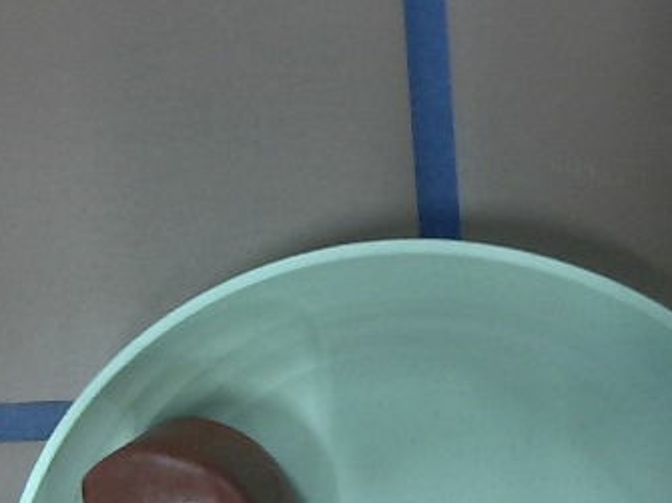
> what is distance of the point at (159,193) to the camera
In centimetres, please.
Somewhere near 23.2 centimetres.
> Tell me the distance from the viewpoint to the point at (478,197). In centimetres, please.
It's 22.1 centimetres away.
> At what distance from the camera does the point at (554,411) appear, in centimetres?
The point at (554,411) sits about 21.4 centimetres away.
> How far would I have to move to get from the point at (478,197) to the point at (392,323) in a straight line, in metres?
It's about 0.036 metres.
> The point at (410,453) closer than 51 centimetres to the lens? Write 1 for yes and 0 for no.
1
